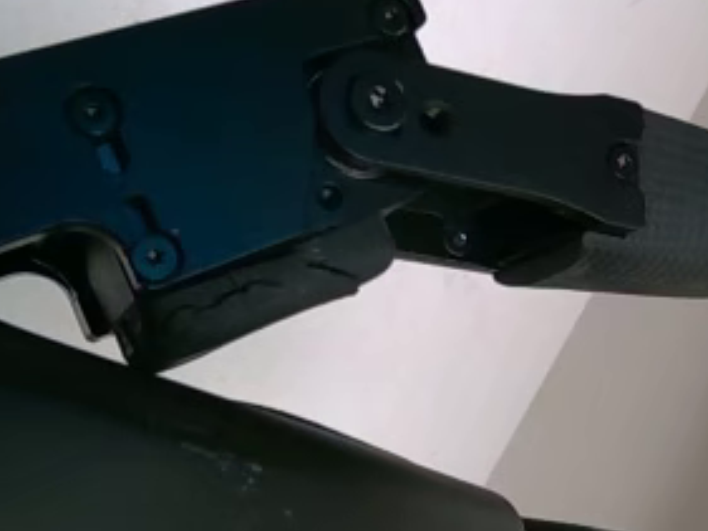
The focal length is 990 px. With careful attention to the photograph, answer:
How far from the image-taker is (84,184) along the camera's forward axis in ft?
0.260

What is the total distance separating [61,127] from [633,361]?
73.6cm

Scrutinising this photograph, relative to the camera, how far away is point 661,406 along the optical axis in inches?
29.56

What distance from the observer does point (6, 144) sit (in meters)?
0.077

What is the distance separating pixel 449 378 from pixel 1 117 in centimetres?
46.6

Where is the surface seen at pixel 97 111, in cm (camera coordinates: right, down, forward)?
(-2.0, -1.2, 8.0)

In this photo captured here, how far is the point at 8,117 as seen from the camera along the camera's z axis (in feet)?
0.255

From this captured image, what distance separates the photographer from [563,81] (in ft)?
1.583

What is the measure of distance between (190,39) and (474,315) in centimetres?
46.6

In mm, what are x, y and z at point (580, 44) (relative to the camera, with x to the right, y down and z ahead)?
(114, -111, 485)

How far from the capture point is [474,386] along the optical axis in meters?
0.567

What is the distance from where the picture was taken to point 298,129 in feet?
0.286

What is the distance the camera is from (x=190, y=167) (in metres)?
0.083

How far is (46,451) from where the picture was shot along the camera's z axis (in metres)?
0.062

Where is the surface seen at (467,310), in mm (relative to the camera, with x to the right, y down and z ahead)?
(61, 24, 527)
